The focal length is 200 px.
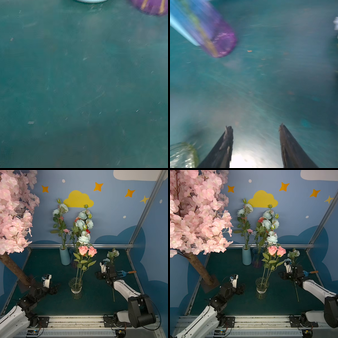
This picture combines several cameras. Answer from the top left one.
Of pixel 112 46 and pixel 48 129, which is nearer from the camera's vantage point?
pixel 48 129

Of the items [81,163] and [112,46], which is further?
[112,46]

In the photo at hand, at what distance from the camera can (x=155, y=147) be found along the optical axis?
0.23 m

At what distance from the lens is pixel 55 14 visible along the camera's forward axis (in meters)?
0.32

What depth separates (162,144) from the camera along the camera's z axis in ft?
0.74

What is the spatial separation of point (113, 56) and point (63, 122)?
98mm

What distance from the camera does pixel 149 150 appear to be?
22.5cm

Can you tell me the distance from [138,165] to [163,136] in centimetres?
4.0

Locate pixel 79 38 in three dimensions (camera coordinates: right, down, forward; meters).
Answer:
(-0.004, -0.059, 0.296)

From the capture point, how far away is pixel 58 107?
25.5 cm

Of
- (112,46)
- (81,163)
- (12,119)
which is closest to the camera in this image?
(81,163)

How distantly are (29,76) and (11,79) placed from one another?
17 mm

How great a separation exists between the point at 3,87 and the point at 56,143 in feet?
0.28

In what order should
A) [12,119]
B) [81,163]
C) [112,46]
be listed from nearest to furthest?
[81,163]
[12,119]
[112,46]

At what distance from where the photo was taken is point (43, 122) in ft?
0.81

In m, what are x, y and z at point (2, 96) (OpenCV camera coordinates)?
(-0.080, 0.010, 0.264)

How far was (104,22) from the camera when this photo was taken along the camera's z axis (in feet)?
1.01

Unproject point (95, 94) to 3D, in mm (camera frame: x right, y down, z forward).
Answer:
(16, 12, 258)

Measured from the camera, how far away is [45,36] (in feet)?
0.98

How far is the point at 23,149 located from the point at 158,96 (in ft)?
0.50

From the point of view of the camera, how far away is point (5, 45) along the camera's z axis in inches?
11.56

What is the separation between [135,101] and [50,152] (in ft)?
0.33

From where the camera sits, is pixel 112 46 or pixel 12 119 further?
pixel 112 46
